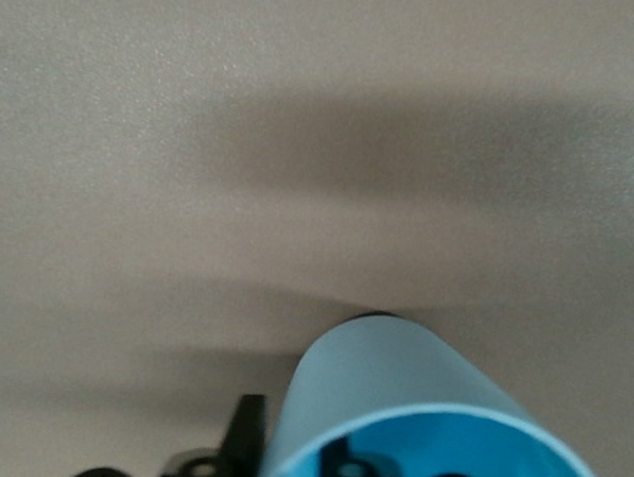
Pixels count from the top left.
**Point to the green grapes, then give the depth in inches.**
I don't see the green grapes anywhere in the frame.

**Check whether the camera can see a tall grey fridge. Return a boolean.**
False

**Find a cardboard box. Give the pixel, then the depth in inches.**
The camera can't see the cardboard box from here.

